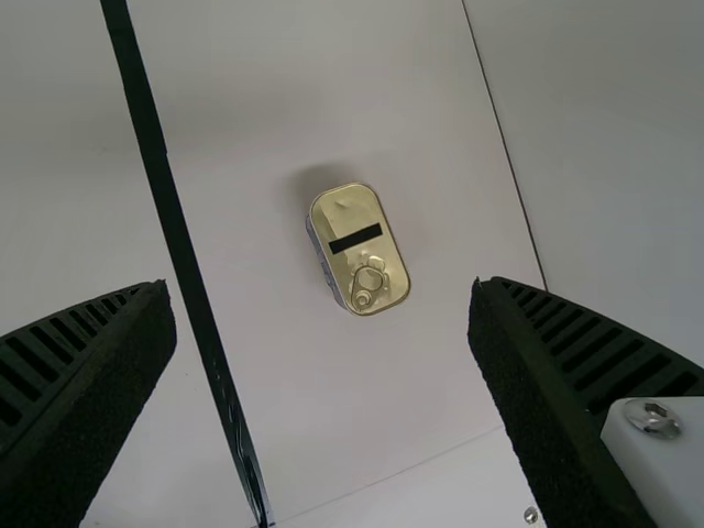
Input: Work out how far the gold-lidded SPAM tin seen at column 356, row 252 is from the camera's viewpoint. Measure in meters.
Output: 0.330 m.
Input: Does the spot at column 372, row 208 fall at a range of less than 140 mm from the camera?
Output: No.
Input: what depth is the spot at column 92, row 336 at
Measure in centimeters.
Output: 9.0 cm.
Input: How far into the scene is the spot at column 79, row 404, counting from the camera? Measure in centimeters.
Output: 7.2 cm.
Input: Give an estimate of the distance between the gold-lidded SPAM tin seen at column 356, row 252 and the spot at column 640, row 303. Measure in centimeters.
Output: 22.4 cm.
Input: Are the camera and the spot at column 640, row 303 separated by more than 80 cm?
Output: No.
